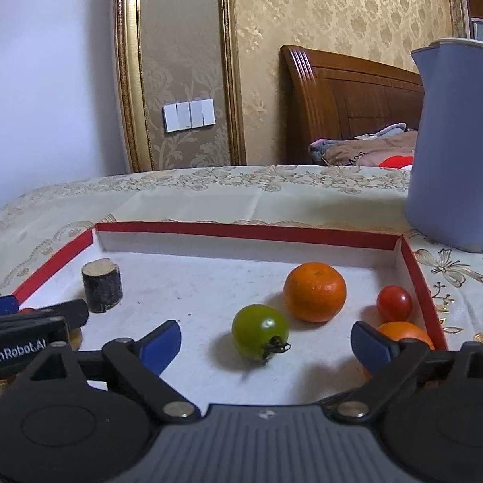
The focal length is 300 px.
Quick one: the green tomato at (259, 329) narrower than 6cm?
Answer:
Yes
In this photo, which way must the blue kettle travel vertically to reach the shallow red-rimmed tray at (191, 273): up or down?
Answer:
Down
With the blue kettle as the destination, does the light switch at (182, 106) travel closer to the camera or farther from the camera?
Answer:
Closer
